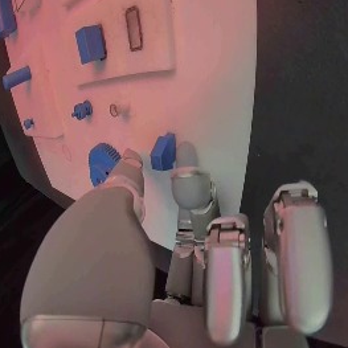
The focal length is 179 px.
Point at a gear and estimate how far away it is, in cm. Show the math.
Location: (103, 162)
Edge pixels: (90, 176), (112, 146)
Span in the image = √((112 - 90)² + (176 - 146)²) = 37 px
Physical span ≈ 4.1 cm
Depth = focal length · physical span / span in the image = 179 · 4.1 / 37 = 19.8 cm
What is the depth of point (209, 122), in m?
0.119
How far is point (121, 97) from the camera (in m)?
0.148
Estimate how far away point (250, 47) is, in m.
0.082
